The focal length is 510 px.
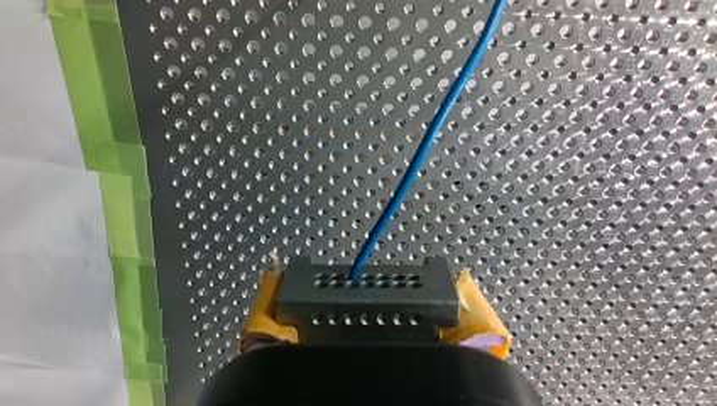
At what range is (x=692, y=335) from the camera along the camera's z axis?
477mm

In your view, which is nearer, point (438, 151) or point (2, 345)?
point (438, 151)

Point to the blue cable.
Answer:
(421, 161)

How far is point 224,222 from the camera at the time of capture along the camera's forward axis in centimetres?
43.7

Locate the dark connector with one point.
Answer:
(366, 291)

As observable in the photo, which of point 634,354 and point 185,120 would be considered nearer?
point 185,120

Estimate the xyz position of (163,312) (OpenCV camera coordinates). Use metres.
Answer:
(-0.188, 0.090, 0.485)

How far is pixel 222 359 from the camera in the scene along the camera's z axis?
20.15 inches

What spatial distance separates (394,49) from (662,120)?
20.8 centimetres

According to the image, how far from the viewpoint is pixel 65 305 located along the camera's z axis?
49.3 centimetres

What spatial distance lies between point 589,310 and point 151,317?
1.345ft

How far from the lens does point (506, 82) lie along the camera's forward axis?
1.226ft

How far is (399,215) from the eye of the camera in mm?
429

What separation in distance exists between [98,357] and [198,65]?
32.8cm

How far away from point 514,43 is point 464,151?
8.6cm

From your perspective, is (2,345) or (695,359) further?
(2,345)

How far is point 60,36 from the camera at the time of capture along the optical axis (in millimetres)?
370

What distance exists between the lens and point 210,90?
0.38 metres

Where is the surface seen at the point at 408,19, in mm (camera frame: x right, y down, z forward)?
(33, -138, 356)
